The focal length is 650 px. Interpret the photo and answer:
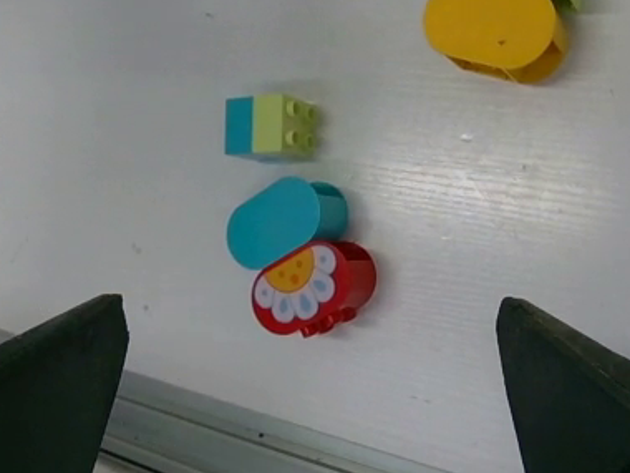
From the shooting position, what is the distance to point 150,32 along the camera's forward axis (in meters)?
0.440

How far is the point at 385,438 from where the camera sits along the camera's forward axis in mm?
349

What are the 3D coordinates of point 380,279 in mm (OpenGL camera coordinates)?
(35, -23, -351)

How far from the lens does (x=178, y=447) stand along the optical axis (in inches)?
17.15

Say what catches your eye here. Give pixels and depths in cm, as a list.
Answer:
- table [38,135]: 49.6 cm
- teal-and-lime brick [271,125]: 35.2 cm
- yellow rounded brick [494,27]: 29.0 cm
- teal rounded brick [282,221]: 34.7 cm

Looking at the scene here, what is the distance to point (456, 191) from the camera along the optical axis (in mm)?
330

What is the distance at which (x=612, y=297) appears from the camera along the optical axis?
29.2 cm

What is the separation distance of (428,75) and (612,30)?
0.091m

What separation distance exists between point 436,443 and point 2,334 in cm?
36.0

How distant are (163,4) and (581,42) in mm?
271

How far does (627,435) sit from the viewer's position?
0.269 feet

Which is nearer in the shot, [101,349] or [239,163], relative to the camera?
[101,349]

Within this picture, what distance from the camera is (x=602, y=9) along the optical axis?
296 millimetres

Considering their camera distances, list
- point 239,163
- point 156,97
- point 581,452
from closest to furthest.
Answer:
point 581,452 < point 239,163 < point 156,97

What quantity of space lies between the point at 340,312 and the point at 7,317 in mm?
307

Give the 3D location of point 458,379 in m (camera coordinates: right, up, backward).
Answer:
(0.073, -0.072, -0.328)

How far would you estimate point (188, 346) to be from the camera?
418 mm

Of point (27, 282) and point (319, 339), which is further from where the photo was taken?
point (27, 282)
